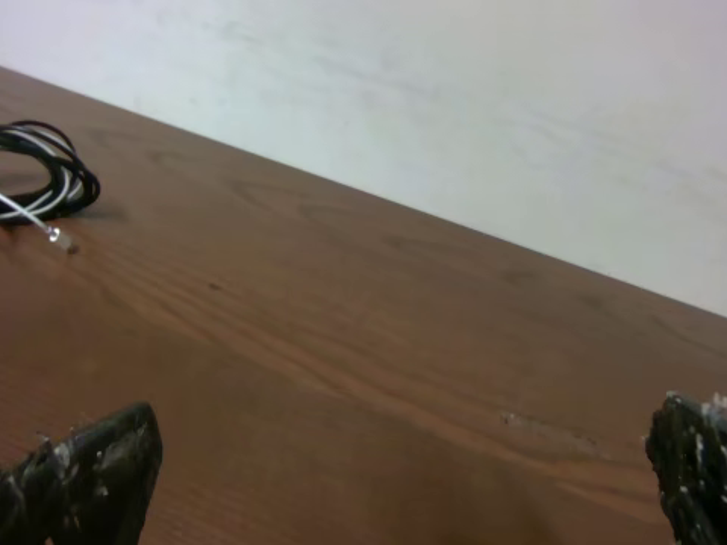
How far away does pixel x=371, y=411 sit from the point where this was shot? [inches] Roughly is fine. about 13 inches
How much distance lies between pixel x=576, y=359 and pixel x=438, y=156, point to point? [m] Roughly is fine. about 0.31 metres
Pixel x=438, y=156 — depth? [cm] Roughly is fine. about 62 centimetres
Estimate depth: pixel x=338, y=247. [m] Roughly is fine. about 0.53 metres
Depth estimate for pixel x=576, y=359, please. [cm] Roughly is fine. about 44 centimetres
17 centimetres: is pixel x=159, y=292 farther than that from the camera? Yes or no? yes
